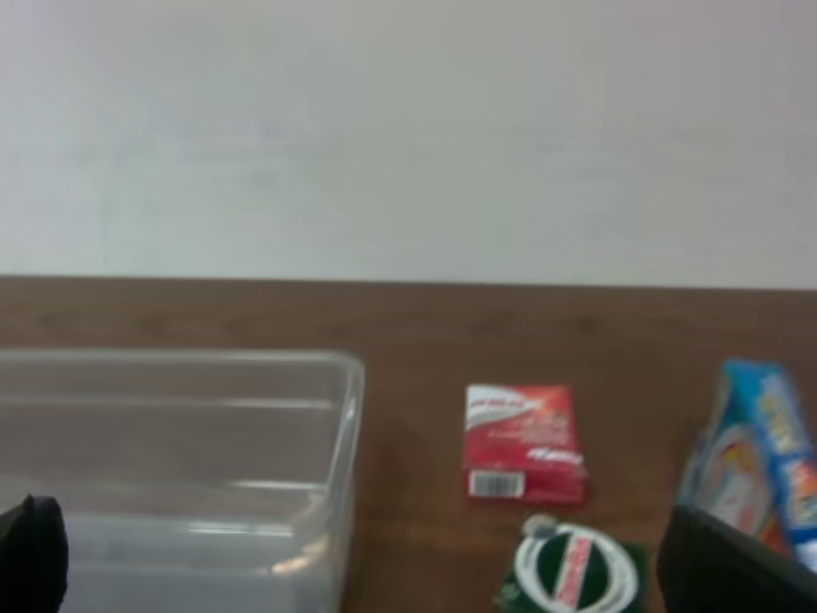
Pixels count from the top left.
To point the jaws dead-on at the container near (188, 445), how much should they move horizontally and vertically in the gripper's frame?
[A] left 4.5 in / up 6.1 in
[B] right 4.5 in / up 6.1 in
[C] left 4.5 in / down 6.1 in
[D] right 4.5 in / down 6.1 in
C
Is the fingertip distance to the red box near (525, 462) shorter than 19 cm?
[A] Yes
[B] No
B
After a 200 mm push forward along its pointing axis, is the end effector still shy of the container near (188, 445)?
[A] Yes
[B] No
A
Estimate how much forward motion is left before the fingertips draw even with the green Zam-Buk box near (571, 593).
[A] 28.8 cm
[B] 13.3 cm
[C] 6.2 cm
B
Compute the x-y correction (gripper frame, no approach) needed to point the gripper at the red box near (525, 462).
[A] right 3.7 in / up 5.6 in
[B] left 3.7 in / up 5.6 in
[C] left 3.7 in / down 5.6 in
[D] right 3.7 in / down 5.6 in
D
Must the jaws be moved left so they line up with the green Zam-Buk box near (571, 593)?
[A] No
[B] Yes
A
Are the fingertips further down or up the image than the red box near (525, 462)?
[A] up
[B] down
B
